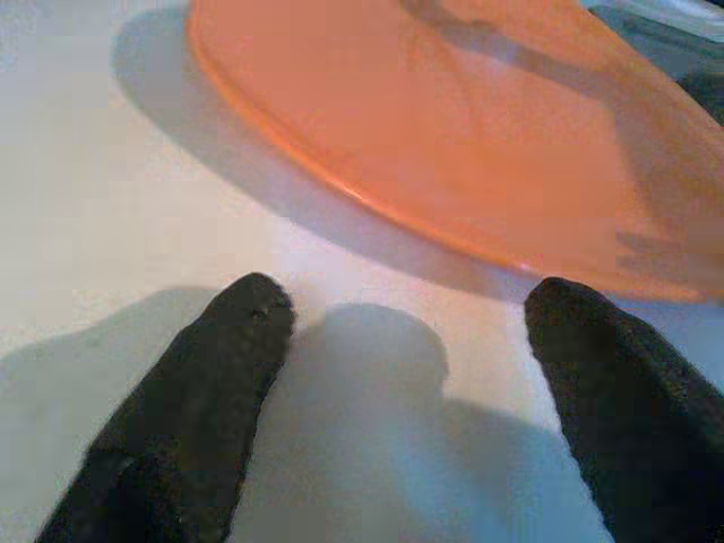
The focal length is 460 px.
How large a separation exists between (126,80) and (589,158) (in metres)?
0.176

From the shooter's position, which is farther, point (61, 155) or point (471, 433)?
point (61, 155)

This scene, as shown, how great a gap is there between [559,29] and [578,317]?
0.792 ft

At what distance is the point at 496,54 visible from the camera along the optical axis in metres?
0.223

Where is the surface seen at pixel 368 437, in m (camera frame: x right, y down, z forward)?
(0.001, 0.035, 0.100)

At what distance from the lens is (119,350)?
3.94 inches

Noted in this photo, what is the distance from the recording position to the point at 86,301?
105 mm

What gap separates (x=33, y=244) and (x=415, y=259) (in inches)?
3.82

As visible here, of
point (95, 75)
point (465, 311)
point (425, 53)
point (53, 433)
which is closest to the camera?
point (53, 433)

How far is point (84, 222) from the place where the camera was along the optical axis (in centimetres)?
11.9

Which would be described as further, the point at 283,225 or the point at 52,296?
the point at 283,225

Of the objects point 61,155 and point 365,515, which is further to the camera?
point 61,155

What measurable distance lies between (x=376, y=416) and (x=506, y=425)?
0.103 ft

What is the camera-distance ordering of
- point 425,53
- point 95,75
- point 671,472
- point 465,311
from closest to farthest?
1. point 671,472
2. point 465,311
3. point 95,75
4. point 425,53

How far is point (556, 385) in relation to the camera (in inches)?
3.53

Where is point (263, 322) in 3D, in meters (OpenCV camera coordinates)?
(-0.019, 0.009, 0.086)

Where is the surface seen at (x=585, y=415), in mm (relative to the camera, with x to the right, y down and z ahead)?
(38, 24, 79)

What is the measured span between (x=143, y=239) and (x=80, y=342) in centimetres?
3.1

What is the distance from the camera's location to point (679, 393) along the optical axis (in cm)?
6.2

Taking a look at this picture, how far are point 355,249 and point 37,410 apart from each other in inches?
3.15

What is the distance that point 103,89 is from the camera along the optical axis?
0.154m

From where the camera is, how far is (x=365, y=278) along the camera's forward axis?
12.5 cm

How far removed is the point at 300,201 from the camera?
5.35 inches
